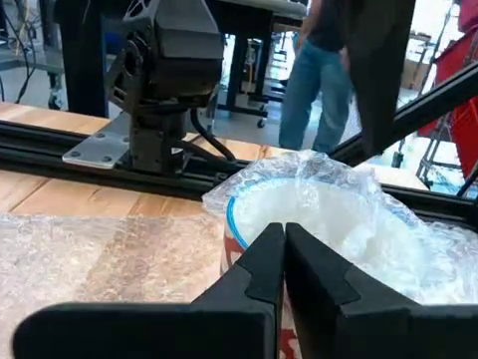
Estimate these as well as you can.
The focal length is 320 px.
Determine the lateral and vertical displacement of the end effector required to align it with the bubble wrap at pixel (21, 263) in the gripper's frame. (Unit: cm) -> Left 17.4 centimeters; down 7.3 centimeters.
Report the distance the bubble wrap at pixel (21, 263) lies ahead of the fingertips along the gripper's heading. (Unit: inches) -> 3.6 inches.
